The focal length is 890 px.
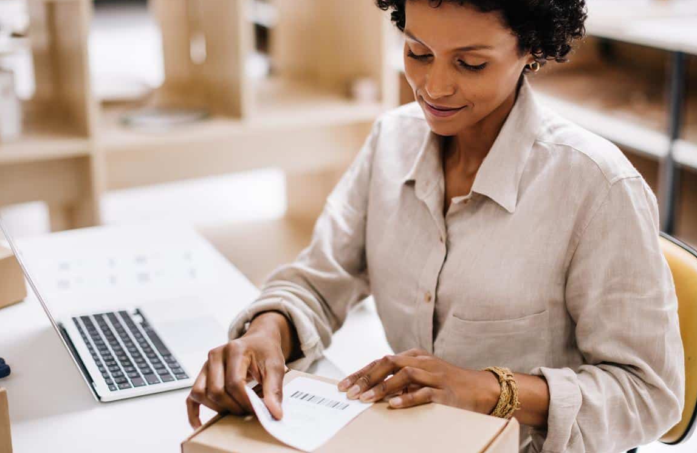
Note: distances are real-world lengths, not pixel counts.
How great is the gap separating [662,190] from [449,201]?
237 cm

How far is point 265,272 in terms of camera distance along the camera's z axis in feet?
10.4

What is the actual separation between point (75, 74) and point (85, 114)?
13 centimetres

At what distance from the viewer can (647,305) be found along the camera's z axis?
3.71 feet

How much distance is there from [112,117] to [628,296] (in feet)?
7.26

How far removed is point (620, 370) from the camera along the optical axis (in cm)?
114

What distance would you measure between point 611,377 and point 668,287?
138mm

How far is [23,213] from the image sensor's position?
4275 millimetres

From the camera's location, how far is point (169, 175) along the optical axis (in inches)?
116

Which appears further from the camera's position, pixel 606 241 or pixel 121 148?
pixel 121 148

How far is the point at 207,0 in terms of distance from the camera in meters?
2.93

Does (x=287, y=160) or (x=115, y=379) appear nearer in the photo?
(x=115, y=379)

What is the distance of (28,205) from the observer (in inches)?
173

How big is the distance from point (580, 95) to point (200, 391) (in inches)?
121

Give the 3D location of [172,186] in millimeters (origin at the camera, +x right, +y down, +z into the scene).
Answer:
(-949, -217, 4808)

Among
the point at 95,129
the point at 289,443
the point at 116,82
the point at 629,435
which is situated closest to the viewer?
the point at 289,443

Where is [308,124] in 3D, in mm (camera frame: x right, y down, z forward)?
(-135, -342, 3002)

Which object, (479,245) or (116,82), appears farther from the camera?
(116,82)

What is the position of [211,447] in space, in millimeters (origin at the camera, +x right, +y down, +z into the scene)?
(-141, 227, 914)

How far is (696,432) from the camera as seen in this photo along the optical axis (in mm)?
2393

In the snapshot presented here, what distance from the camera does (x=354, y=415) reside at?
0.98 m

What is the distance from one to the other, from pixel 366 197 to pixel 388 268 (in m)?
0.15

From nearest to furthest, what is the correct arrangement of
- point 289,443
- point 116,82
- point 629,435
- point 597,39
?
point 289,443 → point 629,435 → point 116,82 → point 597,39
